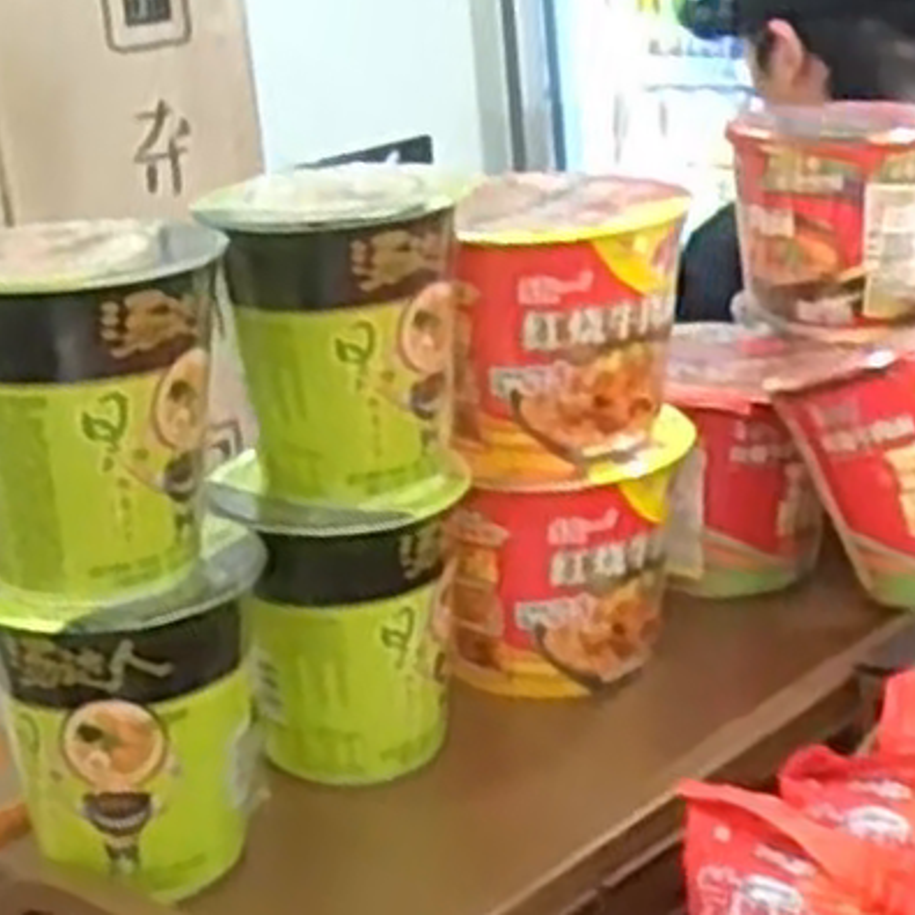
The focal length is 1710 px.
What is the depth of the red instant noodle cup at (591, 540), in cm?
79.4
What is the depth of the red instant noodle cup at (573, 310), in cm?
76.6
